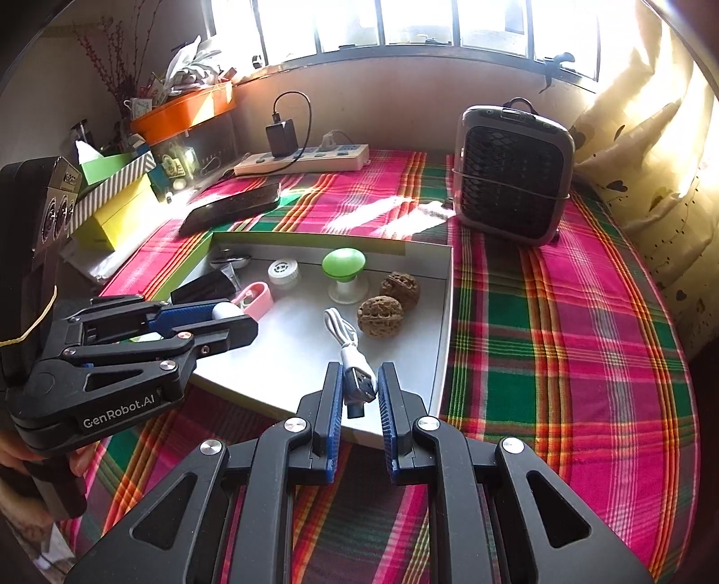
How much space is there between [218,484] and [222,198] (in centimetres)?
43.4

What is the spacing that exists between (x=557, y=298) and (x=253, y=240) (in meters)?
0.292

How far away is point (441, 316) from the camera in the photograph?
200mm

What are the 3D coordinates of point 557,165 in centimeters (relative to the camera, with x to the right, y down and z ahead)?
(17.4, -11.8, 17.2)

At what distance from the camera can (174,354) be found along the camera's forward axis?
102 mm

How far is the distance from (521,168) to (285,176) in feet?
1.235

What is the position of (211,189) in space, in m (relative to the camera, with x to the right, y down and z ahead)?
(-0.296, -0.227, 0.472)

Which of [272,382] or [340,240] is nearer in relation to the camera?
[272,382]

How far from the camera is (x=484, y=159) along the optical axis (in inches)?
8.29

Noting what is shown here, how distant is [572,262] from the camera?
23.1cm

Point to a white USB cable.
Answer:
[348,348]

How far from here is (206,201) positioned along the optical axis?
0.419 meters

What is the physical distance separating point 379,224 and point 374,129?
329 mm

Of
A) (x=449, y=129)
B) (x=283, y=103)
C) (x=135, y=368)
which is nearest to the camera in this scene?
(x=135, y=368)

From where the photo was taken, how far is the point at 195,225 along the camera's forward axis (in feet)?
1.108

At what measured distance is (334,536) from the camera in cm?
11.0

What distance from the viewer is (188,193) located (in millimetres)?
486

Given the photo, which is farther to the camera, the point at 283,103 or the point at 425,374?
the point at 283,103
